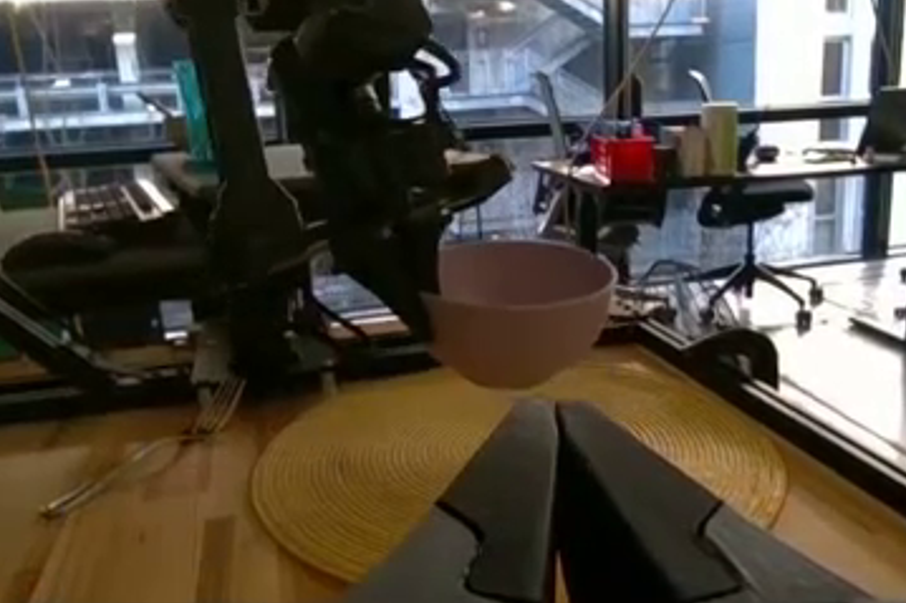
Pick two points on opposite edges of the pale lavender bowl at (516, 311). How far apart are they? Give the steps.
Real size: about 11.2 cm
Opposite edges: (430, 314), (606, 314)
Size in pixels = 606 - 430 = 176 px
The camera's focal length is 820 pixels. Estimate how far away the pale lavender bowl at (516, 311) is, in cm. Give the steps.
Distance = focal length * real size / size in pixels = 820 * 11.2 / 176 = 52.2 cm
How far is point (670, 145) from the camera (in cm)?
245.3
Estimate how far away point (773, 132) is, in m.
3.79
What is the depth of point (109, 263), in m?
0.97
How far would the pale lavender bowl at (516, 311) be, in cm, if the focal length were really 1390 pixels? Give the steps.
Distance = focal length * real size / size in pixels = 1390 * 11.2 / 176 = 88.5 cm
